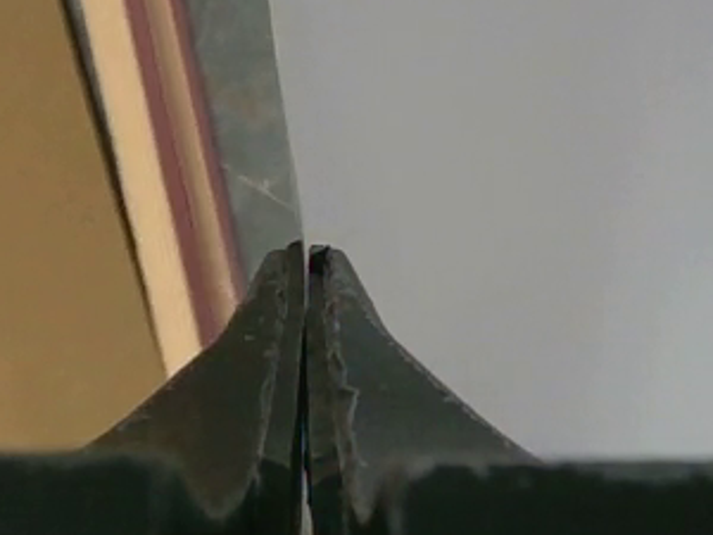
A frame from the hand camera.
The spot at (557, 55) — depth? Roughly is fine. 242 mm
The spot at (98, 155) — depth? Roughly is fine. 316 mm
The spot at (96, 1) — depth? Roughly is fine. 279 mm
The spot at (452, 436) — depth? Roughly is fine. 84 mm
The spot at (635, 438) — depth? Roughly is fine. 255 mm
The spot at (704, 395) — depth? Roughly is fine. 245 mm
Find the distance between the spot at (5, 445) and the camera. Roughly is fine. 368 mm
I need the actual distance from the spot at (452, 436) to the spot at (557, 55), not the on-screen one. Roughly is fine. 176 mm
